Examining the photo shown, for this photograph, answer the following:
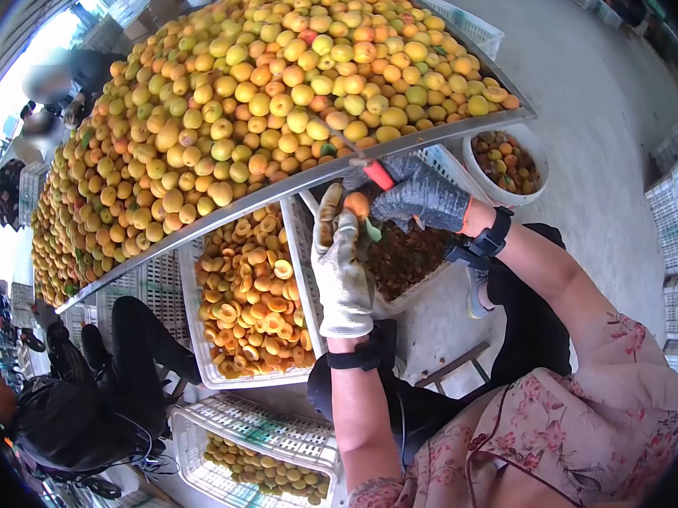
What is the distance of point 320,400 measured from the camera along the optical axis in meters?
0.347

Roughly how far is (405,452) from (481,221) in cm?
38.0

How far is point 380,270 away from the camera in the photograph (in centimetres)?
76.5

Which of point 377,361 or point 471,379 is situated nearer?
point 377,361

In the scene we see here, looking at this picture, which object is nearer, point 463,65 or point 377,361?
point 377,361

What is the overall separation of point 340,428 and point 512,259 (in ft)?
1.000

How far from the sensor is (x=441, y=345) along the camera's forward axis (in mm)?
724

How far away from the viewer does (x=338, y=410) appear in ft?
0.956

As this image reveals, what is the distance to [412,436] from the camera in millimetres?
346

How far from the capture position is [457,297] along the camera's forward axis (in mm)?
741

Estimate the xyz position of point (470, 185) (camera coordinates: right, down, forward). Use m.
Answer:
(0.309, -0.159, 0.540)

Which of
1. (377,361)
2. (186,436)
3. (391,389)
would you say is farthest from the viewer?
(186,436)

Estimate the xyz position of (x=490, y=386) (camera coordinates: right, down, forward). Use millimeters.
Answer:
(312, 282, 425)

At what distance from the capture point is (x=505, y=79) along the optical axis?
0.363m

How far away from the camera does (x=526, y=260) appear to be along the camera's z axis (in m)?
0.258

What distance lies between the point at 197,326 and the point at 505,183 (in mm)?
899

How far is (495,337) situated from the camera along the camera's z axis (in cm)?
69.3

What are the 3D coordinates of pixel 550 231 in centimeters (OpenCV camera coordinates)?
(36.2, -3.3, 33.4)

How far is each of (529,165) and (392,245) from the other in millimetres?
483

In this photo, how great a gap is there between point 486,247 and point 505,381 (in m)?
0.316

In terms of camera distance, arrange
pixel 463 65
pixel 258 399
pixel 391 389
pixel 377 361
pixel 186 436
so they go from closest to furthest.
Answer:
pixel 377 361 < pixel 391 389 < pixel 463 65 < pixel 186 436 < pixel 258 399

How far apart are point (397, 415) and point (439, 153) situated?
56.6 cm

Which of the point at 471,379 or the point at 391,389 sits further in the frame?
the point at 471,379
